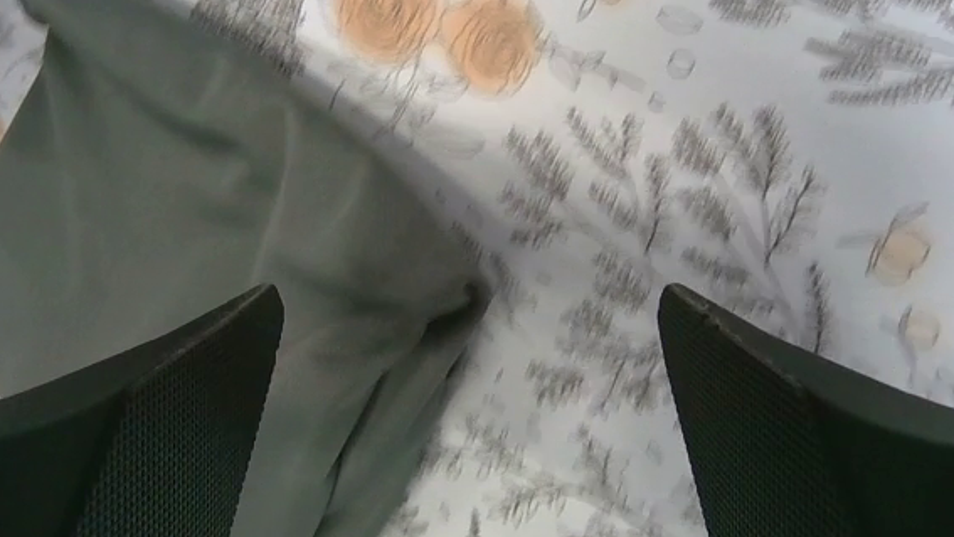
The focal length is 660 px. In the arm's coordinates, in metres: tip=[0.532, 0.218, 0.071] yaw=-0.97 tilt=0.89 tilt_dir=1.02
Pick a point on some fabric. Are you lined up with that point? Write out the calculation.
Fabric: pixel (162, 179)
Where the gripper would land if lowered vertically: (551, 264)
Offset right in the picture ≈ -0.144 m
Offset up in the picture ≈ 0.025 m
Picture right, in the arm's axes = (cos(yaw), sin(yaw)) = (cos(-0.97), sin(-0.97)) = (0.565, -0.825)
Picture up, in the arm's axes = (-sin(yaw), cos(yaw)) = (0.825, 0.565)
Move = offset right × picture right + offset up × picture up = -0.144 × (0.565, -0.825) + 0.025 × (0.825, 0.565) = (-0.061, 0.133) m
Target = tip + move = (0.532, 0.218) + (-0.061, 0.133) = (0.471, 0.351) m
Length of the move = √((-0.061)² + 0.133²) = 0.146 m
Lined up (within 0.02 m)? 0.146 ≥ 0.02, so no
